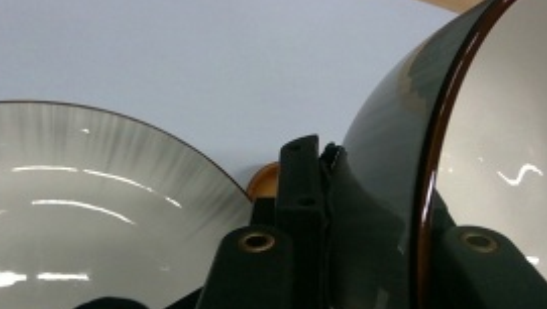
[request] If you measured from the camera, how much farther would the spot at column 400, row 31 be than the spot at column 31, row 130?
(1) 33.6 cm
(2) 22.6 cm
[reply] 2
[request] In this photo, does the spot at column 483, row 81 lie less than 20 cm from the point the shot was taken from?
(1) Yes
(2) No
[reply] 1
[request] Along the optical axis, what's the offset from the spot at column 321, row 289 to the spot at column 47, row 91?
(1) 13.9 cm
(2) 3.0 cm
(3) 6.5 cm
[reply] 1
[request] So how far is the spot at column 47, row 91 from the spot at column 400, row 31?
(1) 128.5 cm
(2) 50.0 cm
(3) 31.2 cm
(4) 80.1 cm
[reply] 3
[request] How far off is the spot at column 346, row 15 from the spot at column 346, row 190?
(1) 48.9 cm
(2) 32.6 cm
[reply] 2
